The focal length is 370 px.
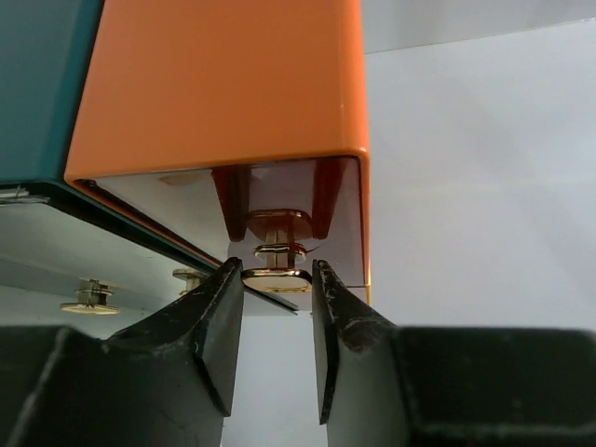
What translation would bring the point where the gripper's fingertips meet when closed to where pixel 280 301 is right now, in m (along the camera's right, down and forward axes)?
(-0.003, 0.042, 0.142)

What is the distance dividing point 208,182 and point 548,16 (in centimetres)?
69.1

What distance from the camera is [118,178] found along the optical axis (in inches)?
3.38

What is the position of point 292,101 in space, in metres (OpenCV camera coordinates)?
(0.000, -0.027, 0.079)

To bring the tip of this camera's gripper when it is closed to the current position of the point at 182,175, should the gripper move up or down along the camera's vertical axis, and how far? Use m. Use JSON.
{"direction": "up", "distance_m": 0.029}

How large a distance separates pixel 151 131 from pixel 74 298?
25.4cm

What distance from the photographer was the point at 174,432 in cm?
7.6

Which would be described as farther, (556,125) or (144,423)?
(556,125)

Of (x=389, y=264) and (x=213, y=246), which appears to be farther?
(x=389, y=264)

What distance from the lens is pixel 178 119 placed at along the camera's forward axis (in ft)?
0.274

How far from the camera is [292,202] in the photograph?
3.89 inches

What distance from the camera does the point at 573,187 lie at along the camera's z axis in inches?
21.52

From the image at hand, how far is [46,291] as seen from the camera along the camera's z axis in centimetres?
25.4

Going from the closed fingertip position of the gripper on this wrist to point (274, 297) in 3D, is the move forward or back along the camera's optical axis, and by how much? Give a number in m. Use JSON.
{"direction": "forward", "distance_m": 0.119}

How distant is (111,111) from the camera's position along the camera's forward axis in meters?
0.088

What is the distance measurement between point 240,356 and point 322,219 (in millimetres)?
560

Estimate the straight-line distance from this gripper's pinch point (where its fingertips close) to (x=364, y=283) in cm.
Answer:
7.4

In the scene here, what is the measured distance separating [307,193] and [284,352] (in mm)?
559

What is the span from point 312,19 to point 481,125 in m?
0.597

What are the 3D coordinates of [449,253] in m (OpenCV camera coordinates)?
(0.251, 0.042, 0.576)

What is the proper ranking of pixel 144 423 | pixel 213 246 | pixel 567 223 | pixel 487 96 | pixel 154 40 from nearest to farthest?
pixel 144 423, pixel 154 40, pixel 213 246, pixel 567 223, pixel 487 96

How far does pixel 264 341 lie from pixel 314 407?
133mm

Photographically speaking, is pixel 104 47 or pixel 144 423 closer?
pixel 144 423

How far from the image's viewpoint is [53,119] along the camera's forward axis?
9.1cm

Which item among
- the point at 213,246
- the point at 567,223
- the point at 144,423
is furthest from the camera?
the point at 567,223

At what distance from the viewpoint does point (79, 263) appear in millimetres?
161

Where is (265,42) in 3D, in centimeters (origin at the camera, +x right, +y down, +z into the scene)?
(-0.6, -4.3, 8.4)
